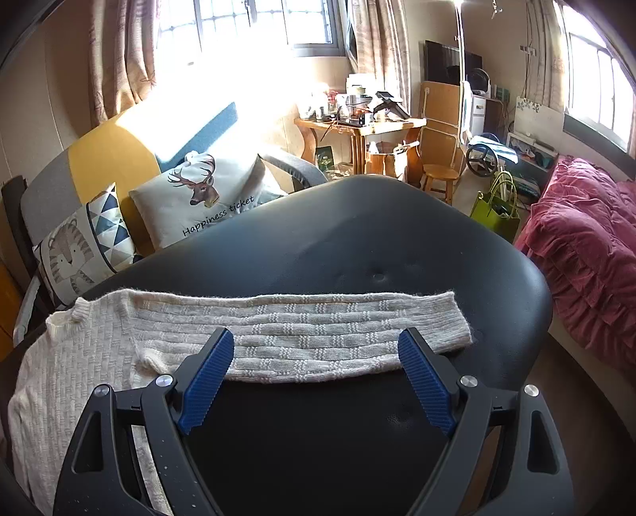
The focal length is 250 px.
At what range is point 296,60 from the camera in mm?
1013

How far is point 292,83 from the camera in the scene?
1070mm

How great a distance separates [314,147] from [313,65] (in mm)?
534

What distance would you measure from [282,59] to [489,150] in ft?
4.08

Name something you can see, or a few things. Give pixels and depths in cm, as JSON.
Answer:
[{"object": "outstretched sleeve", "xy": [318, 333], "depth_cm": 27.3}, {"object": "cream sweater", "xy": [120, 337], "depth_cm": 27.6}]

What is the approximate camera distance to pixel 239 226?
1.522ft

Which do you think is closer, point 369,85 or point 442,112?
point 369,85

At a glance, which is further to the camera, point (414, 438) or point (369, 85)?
point (369, 85)

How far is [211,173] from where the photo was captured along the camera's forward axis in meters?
0.76

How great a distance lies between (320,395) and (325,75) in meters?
1.56

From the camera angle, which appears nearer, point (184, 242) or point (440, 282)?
point (440, 282)

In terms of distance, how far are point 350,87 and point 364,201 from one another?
3.449 feet

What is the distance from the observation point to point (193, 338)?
27.6cm

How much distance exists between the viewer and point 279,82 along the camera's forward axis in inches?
40.68

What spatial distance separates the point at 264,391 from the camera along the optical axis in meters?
0.23

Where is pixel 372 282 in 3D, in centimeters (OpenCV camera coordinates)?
(8.1, 2.4, 32.8)

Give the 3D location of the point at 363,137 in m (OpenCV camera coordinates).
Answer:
(0.214, -0.540, 0.925)

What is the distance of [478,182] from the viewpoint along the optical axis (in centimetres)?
129.4
